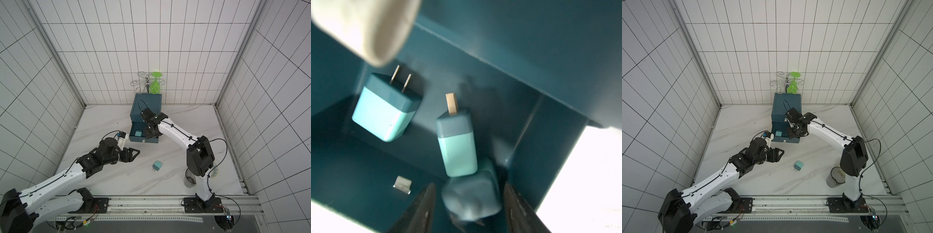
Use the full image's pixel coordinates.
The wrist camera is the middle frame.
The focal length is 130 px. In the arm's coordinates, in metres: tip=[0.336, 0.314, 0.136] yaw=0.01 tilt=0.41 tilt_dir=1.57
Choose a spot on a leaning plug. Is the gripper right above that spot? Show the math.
Leaning plug: pixel (456, 145)
Going straight down, the gripper lands at: (470, 181)
Offset right in the picture ≈ -0.012 m
Offset up in the picture ≈ 0.027 m
Picture right, in the arm's axes = (cos(yaw), sin(yaw)) = (cos(0.01), sin(0.01)) = (1.000, 0.010)
Picture up, in the arm's axes = (-sin(yaw), cos(yaw)) = (-0.010, 1.000)
Move = offset right * picture right + offset up * picture up = -0.012 * (1.000, 0.010) + 0.027 * (-0.010, 1.000) = (-0.012, 0.027) m
Goal = tip + move = (0.336, 0.314) + (-0.012, 0.027) = (0.324, 0.341) m
Distance to move = sqrt((-0.012)^2 + 0.027^2) = 0.030 m
Lined up (within 0.02 m)? 0.030 >= 0.02, so no
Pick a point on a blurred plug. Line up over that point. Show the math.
Blurred plug: pixel (470, 199)
Going straight down, the gripper lands at: (470, 181)
Offset right in the picture ≈ 0.000 m
Offset up in the picture ≈ -0.014 m
Picture right, in the arm's axes = (cos(yaw), sin(yaw)) = (cos(0.01), sin(0.01)) = (1.000, 0.010)
Picture up, in the arm's axes = (-sin(yaw), cos(yaw)) = (-0.010, 1.000)
Move = offset right * picture right + offset up * picture up = 0.000 * (1.000, 0.010) + (-0.014) * (-0.010, 1.000) = (0.000, -0.014) m
Goal = tip + move = (0.336, 0.314) + (0.000, -0.014) = (0.336, 0.300) m
Distance to move = sqrt(0.000^2 + (-0.014)^2) = 0.014 m
Lined up already (within 0.02 m)? 0.014 < 0.02, so yes
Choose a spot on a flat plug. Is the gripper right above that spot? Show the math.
Flat plug: pixel (382, 108)
Going straight down, the gripper lands at: (470, 181)
Offset right in the picture ≈ -0.086 m
Offset up in the picture ≈ 0.055 m
Picture right, in the arm's axes = (cos(yaw), sin(yaw)) = (cos(0.01), sin(0.01)) = (1.000, 0.010)
Picture up, in the arm's axes = (-sin(yaw), cos(yaw)) = (-0.010, 1.000)
Move = offset right * picture right + offset up * picture up = -0.086 * (1.000, 0.010) + 0.055 * (-0.010, 1.000) = (-0.087, 0.054) m
Goal = tip + move = (0.336, 0.314) + (-0.087, 0.054) = (0.249, 0.368) m
Distance to move = sqrt((-0.087)^2 + 0.054^2) = 0.102 m
Lined up (within 0.02 m)? 0.102 >= 0.02, so no
